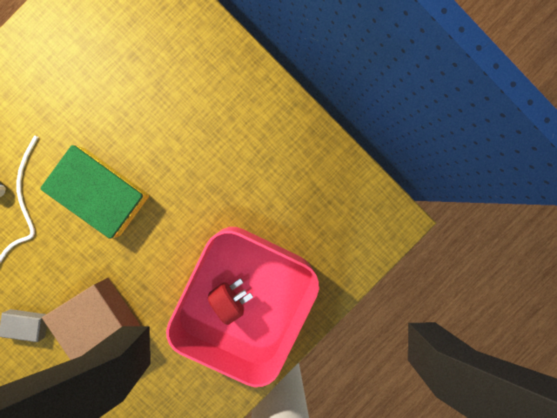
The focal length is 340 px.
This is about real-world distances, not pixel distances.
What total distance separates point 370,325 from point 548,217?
86.9 cm

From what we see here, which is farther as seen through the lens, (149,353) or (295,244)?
(295,244)

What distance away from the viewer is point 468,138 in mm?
333

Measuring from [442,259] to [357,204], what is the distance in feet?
3.740

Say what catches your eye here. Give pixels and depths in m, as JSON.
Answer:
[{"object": "block", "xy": [23, 326], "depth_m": 0.415}, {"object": "box", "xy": [89, 318], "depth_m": 0.397}, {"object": "bin", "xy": [265, 313], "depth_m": 0.437}, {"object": "charger", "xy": [228, 301], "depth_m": 0.398}, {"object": "sponge", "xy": [94, 192], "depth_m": 0.402}]

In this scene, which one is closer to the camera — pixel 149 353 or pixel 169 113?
pixel 149 353

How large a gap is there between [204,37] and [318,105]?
0.550 feet

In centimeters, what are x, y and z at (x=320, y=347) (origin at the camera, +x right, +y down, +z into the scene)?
(17.5, 57.1, 139.5)

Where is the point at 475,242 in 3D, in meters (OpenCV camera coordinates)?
(0.818, 0.139, 1.399)

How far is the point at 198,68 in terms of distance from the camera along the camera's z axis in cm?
42.6

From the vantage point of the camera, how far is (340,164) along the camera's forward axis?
0.436 metres

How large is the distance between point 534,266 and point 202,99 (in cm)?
157.3

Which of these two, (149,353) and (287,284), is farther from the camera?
(287,284)

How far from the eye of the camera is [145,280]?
434 millimetres

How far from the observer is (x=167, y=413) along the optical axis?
44.2cm

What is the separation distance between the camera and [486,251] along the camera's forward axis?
4.599 ft

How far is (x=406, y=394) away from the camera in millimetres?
1414

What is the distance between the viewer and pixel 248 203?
1.426ft
